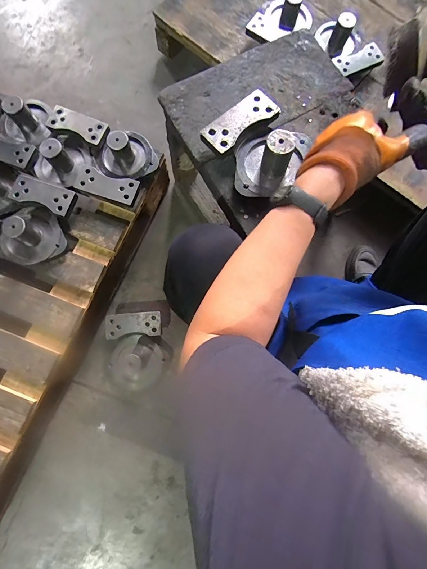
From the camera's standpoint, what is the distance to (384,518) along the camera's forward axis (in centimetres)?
10.4

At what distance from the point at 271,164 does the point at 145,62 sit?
2.632 ft

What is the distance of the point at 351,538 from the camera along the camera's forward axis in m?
0.101

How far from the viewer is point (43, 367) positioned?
654 mm

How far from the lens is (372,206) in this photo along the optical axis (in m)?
0.757

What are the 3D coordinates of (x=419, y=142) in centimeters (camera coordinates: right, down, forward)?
(21.1, -14.5, 29.2)

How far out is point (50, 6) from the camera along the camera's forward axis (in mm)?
1058

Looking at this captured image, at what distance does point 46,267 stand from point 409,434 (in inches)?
29.50

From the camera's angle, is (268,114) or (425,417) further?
(268,114)

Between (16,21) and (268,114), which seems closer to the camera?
(268,114)

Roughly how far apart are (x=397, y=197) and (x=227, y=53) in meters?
0.647

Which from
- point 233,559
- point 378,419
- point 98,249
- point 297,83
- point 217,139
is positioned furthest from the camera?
point 98,249

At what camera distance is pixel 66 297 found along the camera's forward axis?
67.4 centimetres

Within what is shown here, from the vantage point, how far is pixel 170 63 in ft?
3.306

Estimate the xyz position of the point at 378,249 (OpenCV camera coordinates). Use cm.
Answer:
(46.0, -9.8, 79.6)

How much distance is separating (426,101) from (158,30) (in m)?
0.948

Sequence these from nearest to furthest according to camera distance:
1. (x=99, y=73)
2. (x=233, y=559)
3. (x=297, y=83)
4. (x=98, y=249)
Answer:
(x=233, y=559), (x=297, y=83), (x=98, y=249), (x=99, y=73)

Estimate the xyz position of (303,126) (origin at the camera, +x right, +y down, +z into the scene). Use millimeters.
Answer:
(180, -316, 572)

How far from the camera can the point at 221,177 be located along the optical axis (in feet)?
1.816

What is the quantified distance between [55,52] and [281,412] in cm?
133.9

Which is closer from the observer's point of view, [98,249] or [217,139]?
[217,139]

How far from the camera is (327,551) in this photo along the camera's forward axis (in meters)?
0.099

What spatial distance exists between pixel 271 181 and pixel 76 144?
1.711 ft
